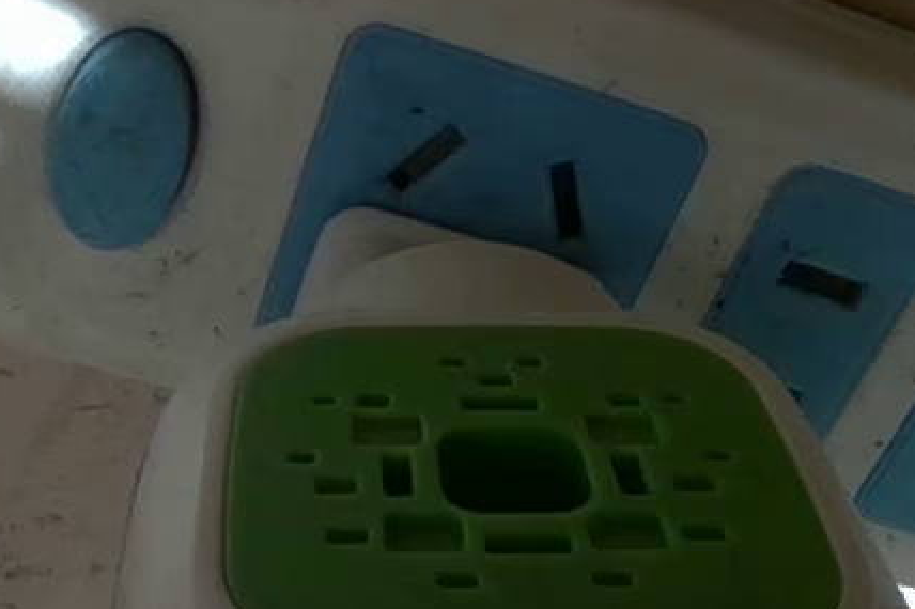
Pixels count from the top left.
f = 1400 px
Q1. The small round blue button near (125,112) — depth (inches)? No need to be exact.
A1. 5 in

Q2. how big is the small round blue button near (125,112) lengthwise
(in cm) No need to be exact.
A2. 2 cm

